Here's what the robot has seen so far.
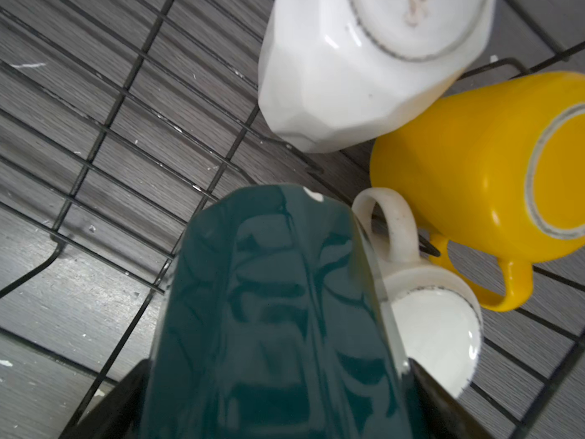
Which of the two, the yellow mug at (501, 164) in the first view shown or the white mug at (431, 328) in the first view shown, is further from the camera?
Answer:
The white mug, it's more distant.
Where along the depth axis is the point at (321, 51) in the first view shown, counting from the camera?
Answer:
9.5cm or so.
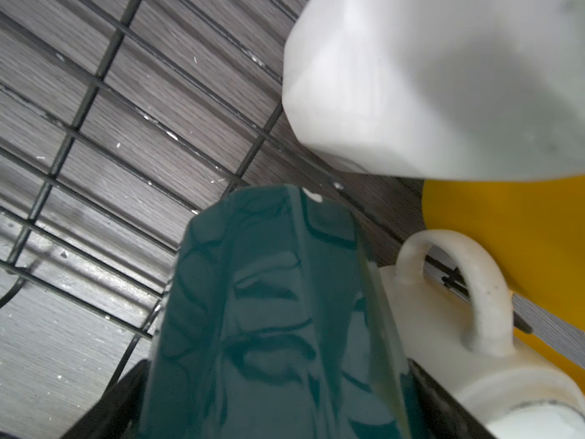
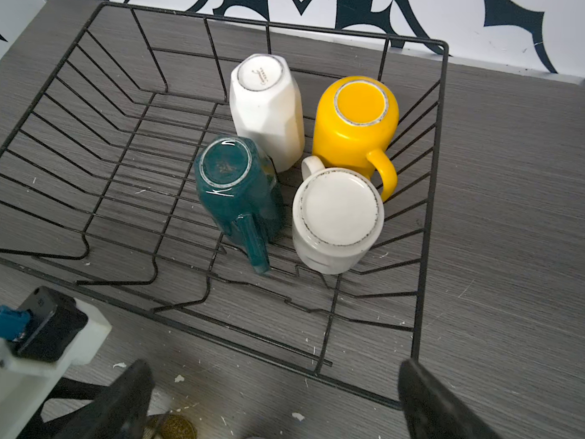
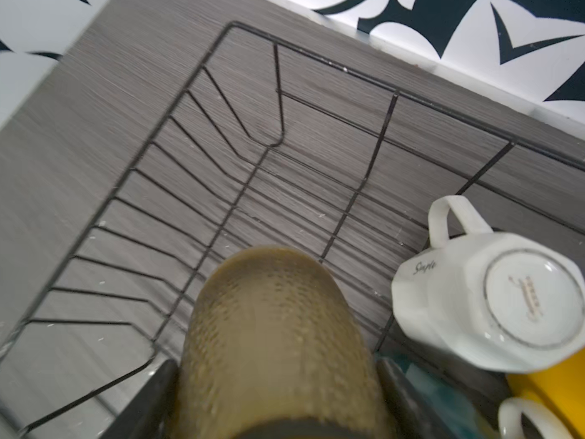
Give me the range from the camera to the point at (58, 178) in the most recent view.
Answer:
35.9cm, roughly.
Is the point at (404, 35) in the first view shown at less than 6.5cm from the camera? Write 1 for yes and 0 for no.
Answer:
0
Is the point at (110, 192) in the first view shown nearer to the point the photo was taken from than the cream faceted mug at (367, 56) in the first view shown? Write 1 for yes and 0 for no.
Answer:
0
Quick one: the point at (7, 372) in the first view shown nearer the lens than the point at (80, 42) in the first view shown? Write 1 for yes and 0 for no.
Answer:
0
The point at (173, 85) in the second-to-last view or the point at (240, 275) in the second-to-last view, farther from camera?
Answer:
The point at (173, 85) in the second-to-last view is farther.
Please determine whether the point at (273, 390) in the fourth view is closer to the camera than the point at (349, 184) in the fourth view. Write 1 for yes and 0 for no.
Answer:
1
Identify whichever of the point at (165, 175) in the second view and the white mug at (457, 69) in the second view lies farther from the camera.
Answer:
The point at (165, 175) in the second view is the farther one.
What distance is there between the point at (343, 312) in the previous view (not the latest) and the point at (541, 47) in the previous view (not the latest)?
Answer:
Roughly 46.2cm in a straight line.
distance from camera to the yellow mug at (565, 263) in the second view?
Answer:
That's 9.6cm.
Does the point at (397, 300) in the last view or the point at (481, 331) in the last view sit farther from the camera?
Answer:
The point at (397, 300) in the last view is farther.
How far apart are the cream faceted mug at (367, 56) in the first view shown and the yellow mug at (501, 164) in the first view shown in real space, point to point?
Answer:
About 7.3cm, straight-line.
